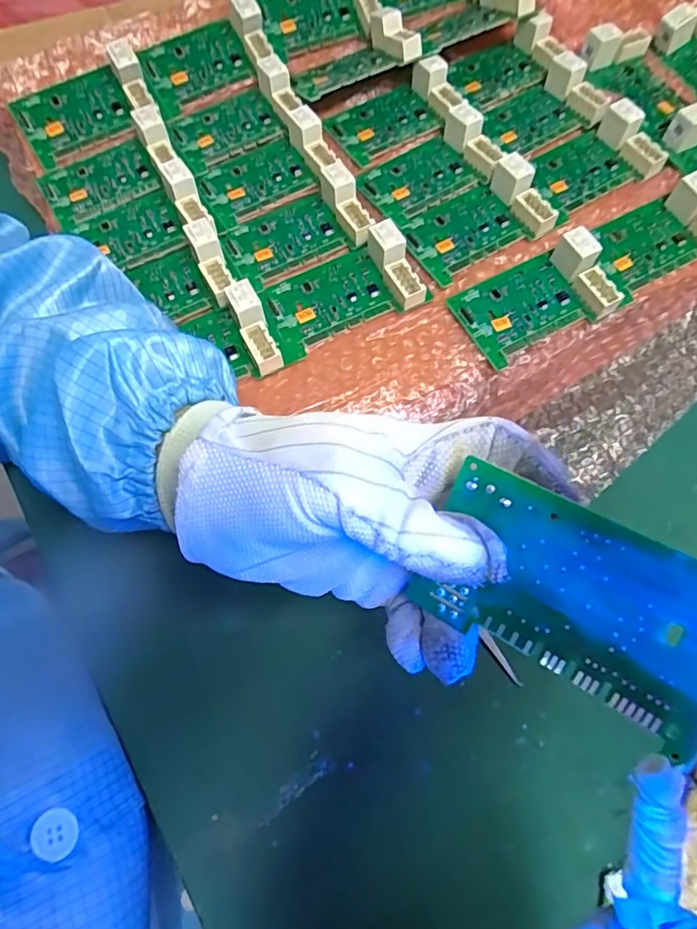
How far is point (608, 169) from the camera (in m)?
0.378
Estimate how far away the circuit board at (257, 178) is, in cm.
38.4
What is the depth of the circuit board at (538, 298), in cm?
34.3
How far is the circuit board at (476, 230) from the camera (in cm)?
36.5
